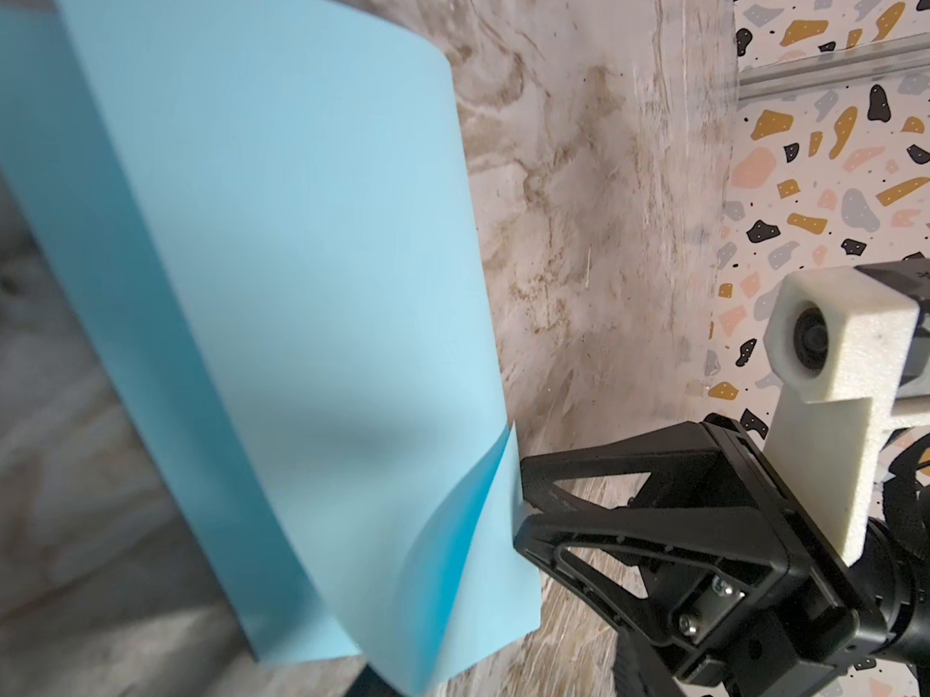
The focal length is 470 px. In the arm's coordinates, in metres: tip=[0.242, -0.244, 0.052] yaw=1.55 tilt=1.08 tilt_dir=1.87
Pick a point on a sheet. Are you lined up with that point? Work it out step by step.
Sheet: at (292, 287)
Where the gripper would land if it went straight down: (354, 605)
Gap right in the image ≈ -0.014 m
Gap up in the image ≈ 0.071 m
Image right, in the arm's axes = (cos(yaw), sin(yaw)) = (cos(1.55), sin(1.55)) = (0.021, 1.000)
Image up, in the arm's axes = (-sin(yaw), cos(yaw)) = (-1.000, 0.021)
Move = gap right * image right + gap up * image up = -0.014 * (0.021, 1.000) + 0.071 * (-1.000, 0.021) = (-0.071, -0.013) m
Goal = tip + move = (0.242, -0.244) + (-0.071, -0.013) = (0.171, -0.257) m
Length of the move = sqrt((-0.071)^2 + (-0.013)^2) = 0.072 m
Lined up (within 0.02 m)? 0.072 >= 0.02, so no
